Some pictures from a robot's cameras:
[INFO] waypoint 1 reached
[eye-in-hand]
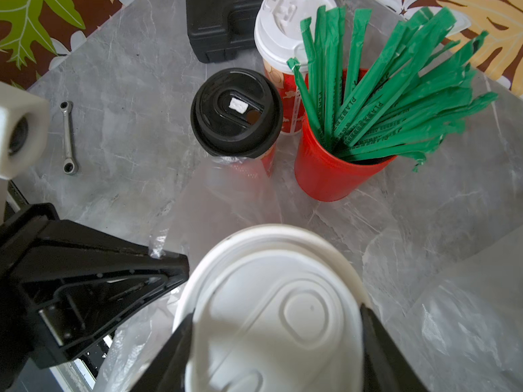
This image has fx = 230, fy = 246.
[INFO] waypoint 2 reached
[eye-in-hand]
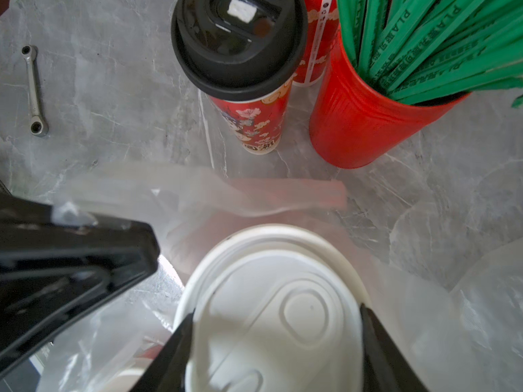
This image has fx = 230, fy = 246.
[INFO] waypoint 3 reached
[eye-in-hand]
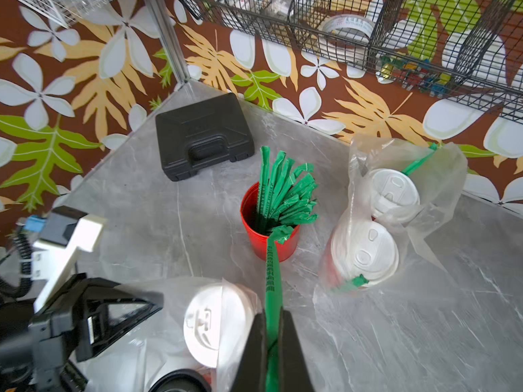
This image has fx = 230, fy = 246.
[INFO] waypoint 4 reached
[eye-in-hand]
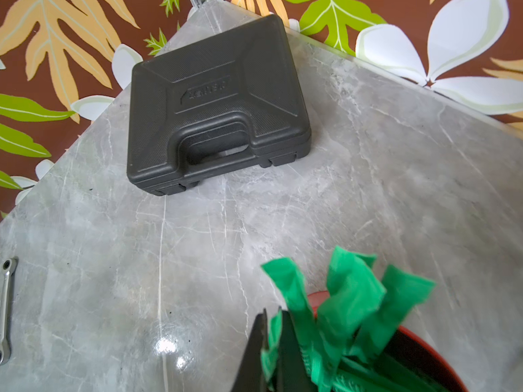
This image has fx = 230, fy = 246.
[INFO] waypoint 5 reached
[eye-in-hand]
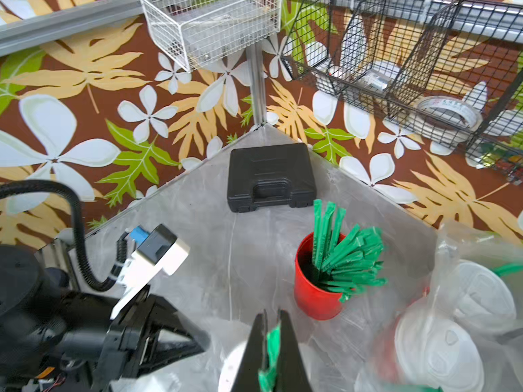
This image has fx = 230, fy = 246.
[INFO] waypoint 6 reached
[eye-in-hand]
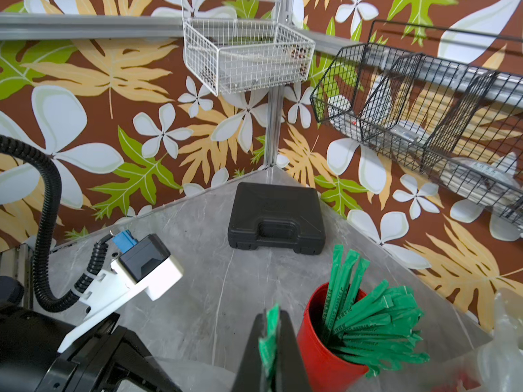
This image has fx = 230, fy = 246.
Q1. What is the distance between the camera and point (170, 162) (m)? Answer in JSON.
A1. {"answer_m": 0.660}

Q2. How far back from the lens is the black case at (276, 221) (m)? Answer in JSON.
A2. {"answer_m": 0.554}

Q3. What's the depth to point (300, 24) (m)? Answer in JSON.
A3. {"answer_m": 0.597}

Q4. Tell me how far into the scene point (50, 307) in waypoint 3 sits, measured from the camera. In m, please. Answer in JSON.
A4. {"answer_m": 0.211}

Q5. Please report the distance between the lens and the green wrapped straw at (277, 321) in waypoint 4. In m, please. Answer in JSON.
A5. {"answer_m": 0.089}

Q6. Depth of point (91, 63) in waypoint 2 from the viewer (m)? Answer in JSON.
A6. {"answer_m": 0.346}

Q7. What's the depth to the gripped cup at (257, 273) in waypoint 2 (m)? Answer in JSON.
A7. {"answer_m": 0.086}

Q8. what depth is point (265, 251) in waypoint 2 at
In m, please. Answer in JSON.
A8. {"answer_m": 0.086}

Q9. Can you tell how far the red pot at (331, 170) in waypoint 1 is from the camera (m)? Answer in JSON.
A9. {"answer_m": 0.246}

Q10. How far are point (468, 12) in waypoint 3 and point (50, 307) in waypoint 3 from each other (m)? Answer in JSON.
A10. {"answer_m": 0.621}

